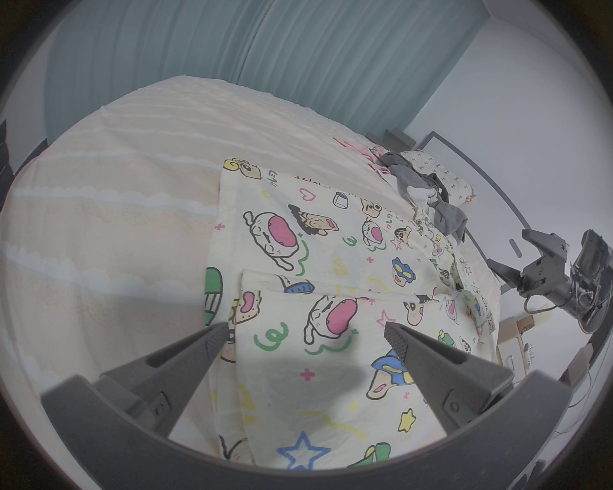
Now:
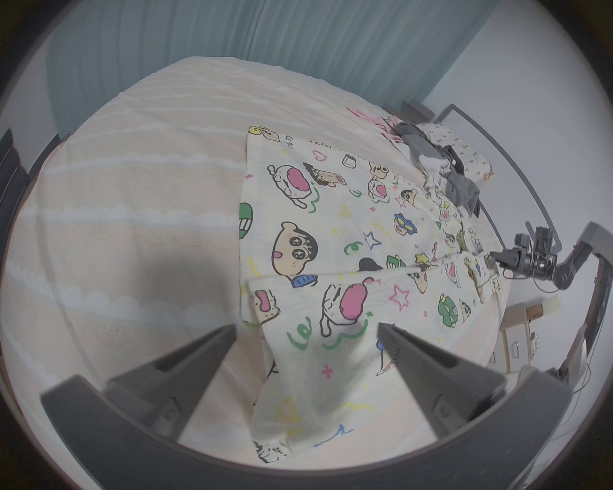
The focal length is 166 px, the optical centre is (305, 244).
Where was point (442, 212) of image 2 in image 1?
[435, 247]
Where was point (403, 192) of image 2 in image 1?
[397, 231]
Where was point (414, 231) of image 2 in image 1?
[412, 277]
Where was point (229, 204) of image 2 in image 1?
[192, 269]
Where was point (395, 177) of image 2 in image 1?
[388, 215]
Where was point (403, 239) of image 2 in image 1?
[403, 291]
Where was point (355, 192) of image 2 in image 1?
[349, 240]
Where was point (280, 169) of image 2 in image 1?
[259, 218]
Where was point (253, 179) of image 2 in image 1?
[224, 231]
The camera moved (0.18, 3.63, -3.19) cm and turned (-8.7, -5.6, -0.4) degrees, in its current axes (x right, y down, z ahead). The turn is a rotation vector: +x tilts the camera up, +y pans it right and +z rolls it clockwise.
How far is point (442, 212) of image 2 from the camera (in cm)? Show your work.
In image 1: (435, 247)
Lens distortion: too large to triangulate
Depth by eye ~ 29.2 cm
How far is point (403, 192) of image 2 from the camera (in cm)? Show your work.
In image 1: (397, 231)
Lens distortion: too large to triangulate
Depth by eye ~ 27.6 cm
